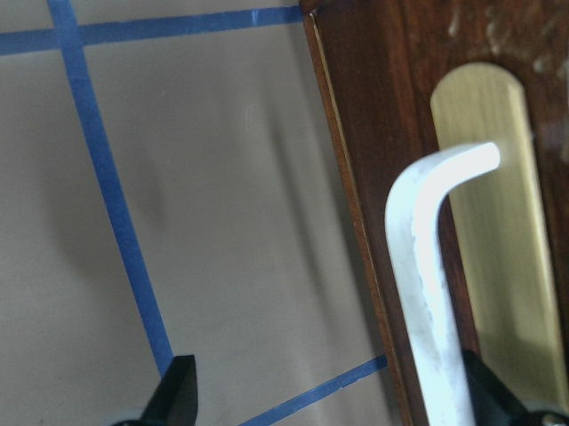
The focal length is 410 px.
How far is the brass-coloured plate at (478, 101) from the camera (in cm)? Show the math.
Physical span ≈ 12.3 cm
Edges: (470, 64), (532, 400)
Apparent span = √((532 − 470)² + (400 − 64)²) = 342 px
Distance = focal length × physical span ÷ apparent span = 410 × 12.3 ÷ 342 = 14.7 cm
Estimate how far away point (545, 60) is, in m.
0.123
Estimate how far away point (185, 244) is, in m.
0.234
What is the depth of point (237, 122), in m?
0.241
